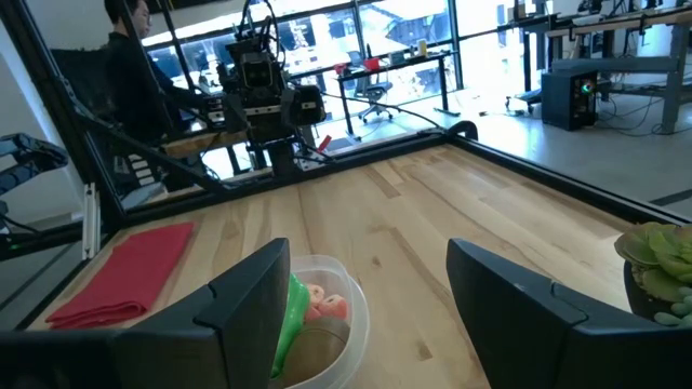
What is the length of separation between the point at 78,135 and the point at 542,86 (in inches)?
150.34

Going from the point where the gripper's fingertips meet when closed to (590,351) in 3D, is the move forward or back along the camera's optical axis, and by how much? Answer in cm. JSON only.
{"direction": "back", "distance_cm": 5.4}

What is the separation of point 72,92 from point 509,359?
81.0 cm

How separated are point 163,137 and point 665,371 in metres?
2.000

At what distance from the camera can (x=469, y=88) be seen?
4.429m

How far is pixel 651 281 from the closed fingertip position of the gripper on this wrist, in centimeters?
22.6

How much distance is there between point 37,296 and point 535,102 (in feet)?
13.894

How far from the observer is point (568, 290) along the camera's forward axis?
7.3cm

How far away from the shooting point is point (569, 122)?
323.5cm

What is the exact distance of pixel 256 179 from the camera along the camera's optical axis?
779 mm

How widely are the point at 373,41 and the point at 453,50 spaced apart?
100.3 cm

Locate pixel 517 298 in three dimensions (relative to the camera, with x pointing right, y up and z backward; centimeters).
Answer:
(3.6, -2.2, -7.3)

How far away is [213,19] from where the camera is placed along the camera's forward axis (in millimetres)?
4350

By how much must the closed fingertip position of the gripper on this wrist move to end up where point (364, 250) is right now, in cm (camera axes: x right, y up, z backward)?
(1.6, -5.6, -34.8)

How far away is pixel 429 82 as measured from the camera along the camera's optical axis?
4.458 m

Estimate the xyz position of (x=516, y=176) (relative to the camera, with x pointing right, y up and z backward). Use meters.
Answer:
(0.276, 0.025, -0.567)

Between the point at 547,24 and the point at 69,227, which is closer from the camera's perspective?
the point at 69,227

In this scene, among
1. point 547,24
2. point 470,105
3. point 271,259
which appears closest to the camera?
point 271,259

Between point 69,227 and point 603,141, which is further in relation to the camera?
point 603,141

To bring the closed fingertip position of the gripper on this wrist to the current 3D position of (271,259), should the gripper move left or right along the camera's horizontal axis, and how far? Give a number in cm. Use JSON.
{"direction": "left", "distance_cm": 2.9}

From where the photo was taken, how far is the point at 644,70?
110.26 inches

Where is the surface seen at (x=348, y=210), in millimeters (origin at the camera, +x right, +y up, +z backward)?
(7, -30, -580)

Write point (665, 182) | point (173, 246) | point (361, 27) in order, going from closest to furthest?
point (173, 246) → point (665, 182) → point (361, 27)

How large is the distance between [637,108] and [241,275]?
4.441m

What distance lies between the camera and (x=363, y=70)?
163.52 inches

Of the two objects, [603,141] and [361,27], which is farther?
[361,27]

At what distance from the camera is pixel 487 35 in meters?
4.272
